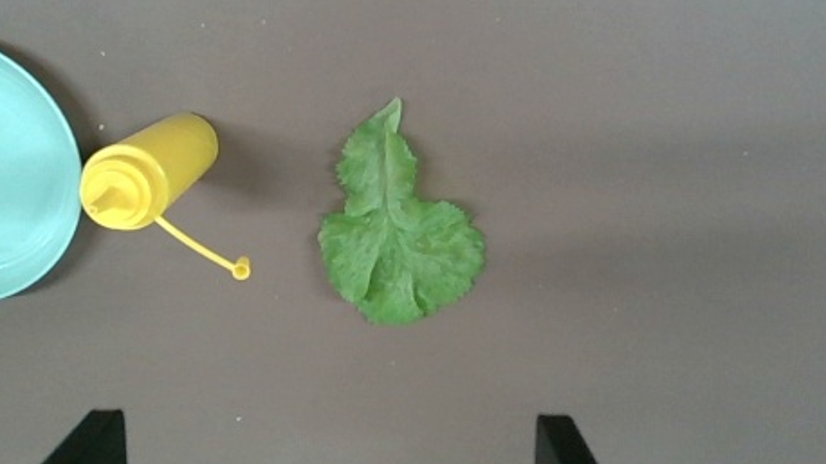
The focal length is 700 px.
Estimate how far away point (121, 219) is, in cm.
36.5
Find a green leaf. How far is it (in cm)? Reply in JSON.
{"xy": [404, 255], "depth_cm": 52.1}
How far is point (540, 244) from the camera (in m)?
0.531
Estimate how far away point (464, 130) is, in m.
0.509
